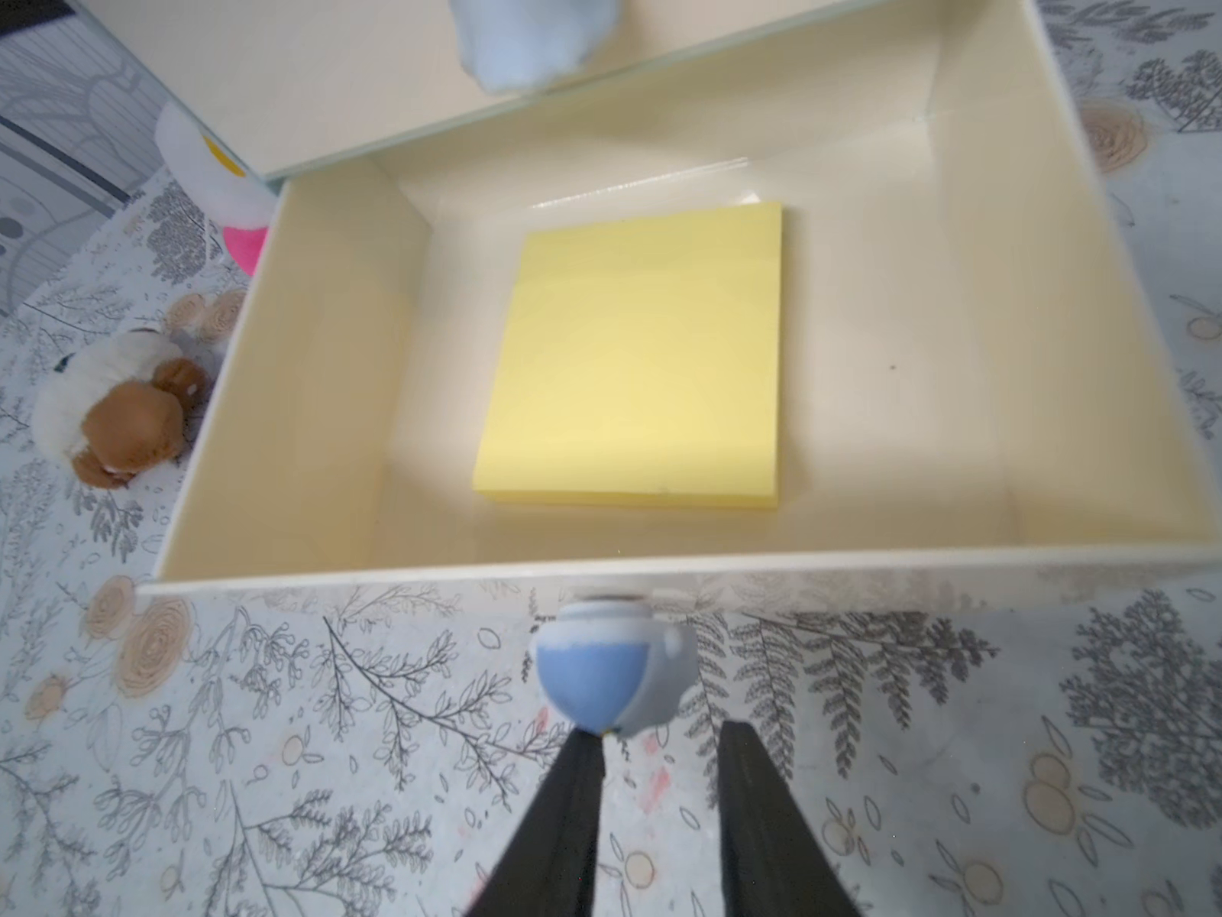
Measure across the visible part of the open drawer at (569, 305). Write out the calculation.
Actual size ~ 17.4 cm
Endpoints: (246, 305), (1146, 305)
Size in pixels = 1146 - 246 = 900 px
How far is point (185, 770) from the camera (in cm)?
19.7
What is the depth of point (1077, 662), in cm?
13.9
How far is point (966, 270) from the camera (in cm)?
12.8
